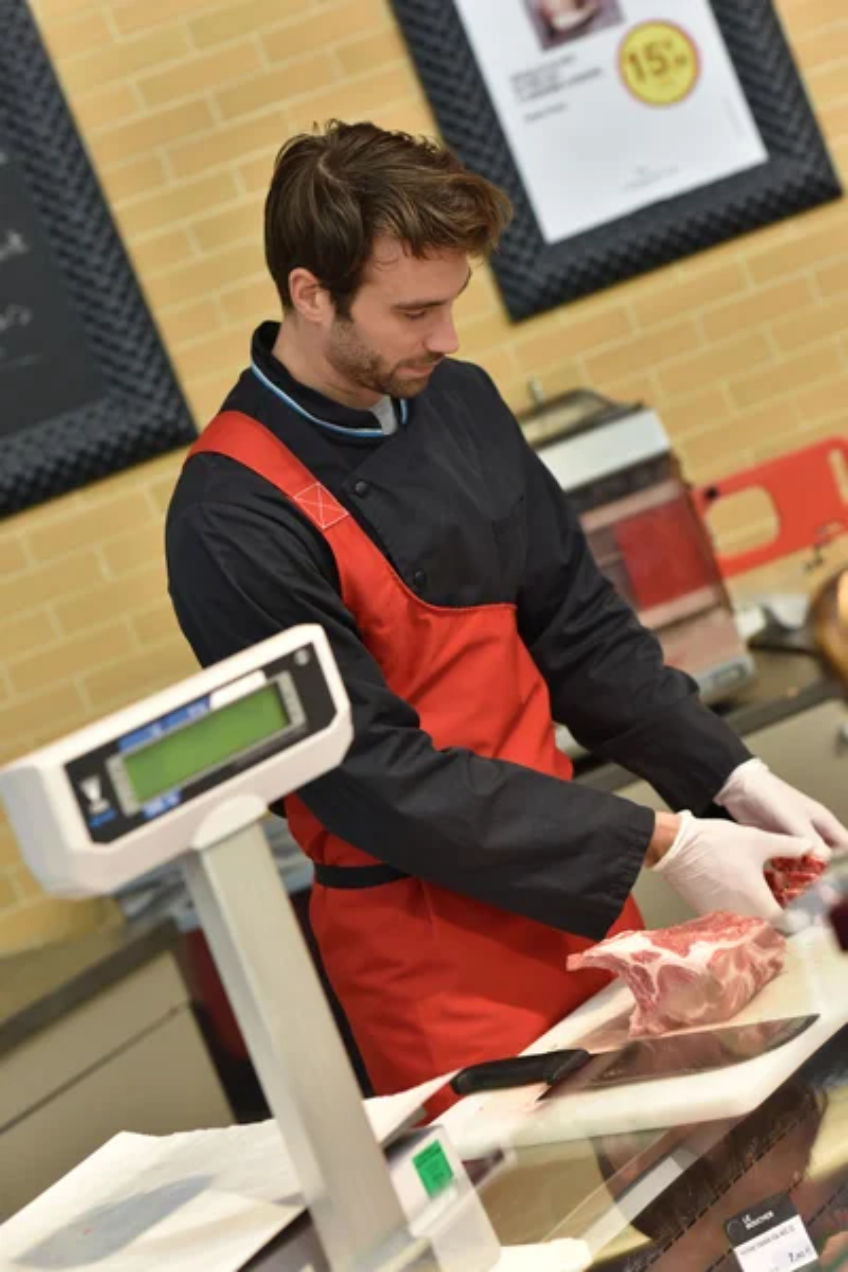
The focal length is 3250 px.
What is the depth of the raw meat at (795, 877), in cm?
316.0
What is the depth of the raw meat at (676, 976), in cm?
283.1
